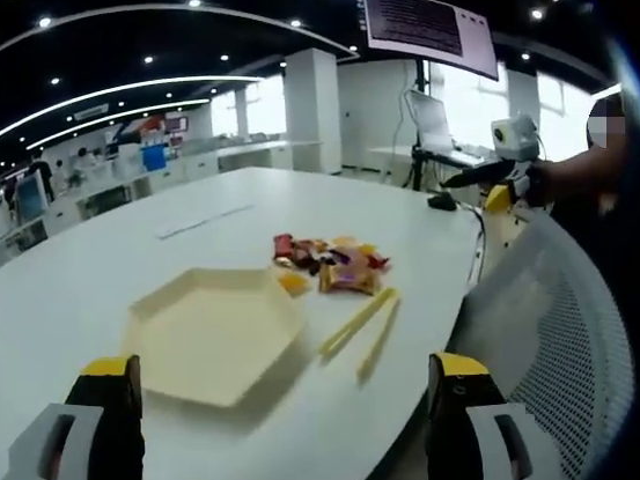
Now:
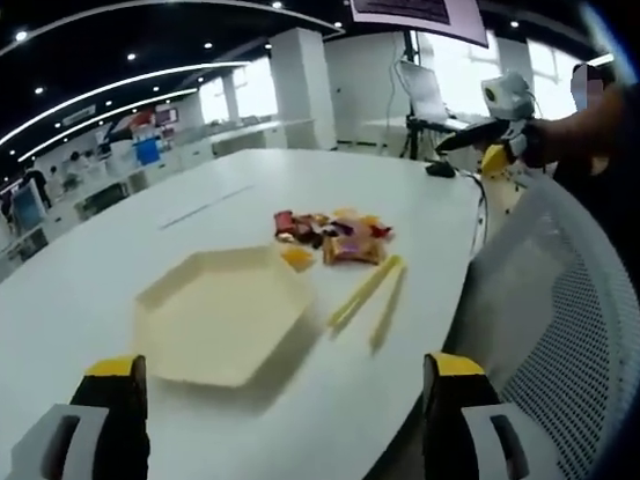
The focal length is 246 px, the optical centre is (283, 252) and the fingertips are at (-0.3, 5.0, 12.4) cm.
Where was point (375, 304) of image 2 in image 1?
[366, 335]
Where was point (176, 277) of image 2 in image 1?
[171, 291]
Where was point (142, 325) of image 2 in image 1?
[135, 335]
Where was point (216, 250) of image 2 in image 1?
[213, 268]
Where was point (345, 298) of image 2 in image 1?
[337, 327]
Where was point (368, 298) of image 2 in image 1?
[360, 329]
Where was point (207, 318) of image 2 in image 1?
[200, 336]
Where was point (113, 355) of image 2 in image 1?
[108, 356]
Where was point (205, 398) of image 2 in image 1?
[197, 416]
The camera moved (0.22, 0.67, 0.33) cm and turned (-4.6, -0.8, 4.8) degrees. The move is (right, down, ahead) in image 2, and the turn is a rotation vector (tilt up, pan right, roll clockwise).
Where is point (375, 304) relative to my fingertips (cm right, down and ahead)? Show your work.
Match in image 1: (366, 335)
Lens distortion: small
With the camera's turn undone = (366, 335) rotated by (4.6, 0.8, -4.8) degrees = (374, 307)
Disparity in y = 307 - 304 = 3 px, too small to triangulate
Depth by eye ≈ 25.3 cm
Right of the camera ≈ 10.0 cm
Down from the camera ≈ 5.8 cm
From the fingertips = (right, down, depth) - fingertips = (10.0, 5.8, 25.3) - (-0.3, 5.0, 12.4) = (10.3, 0.8, 12.9) cm
Between the fingers? no
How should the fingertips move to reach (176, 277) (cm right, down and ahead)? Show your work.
Match in image 1: (171, 291)
Lens distortion: small
With the camera's turn undone = (171, 291) rotated by (4.6, 0.8, -4.8) degrees = (179, 280)
Disparity in x = 179 - 176 = 3 px, too small to triangulate
Depth by eye ≈ 31.4 cm
Right of the camera ≈ -14.8 cm
Down from the camera ≈ 3.4 cm
From the fingertips = (right, down, depth) - fingertips = (-14.8, 3.4, 31.4) - (-0.3, 5.0, 12.4) = (-14.5, -1.6, 19.0) cm
Between the fingers? no
